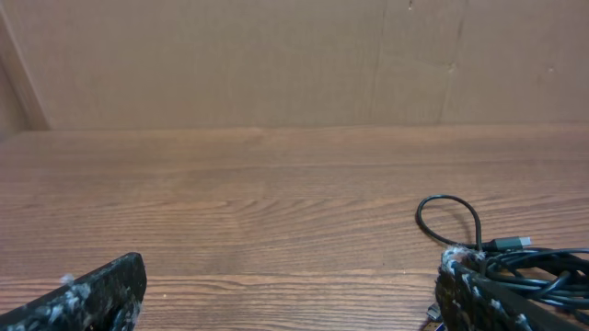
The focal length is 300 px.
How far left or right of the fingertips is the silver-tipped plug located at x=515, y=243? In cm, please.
Right 21.2 centimetres.

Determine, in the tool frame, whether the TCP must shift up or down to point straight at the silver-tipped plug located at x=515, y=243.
Down.

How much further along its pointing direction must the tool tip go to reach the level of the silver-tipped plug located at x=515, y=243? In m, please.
0.153 metres.

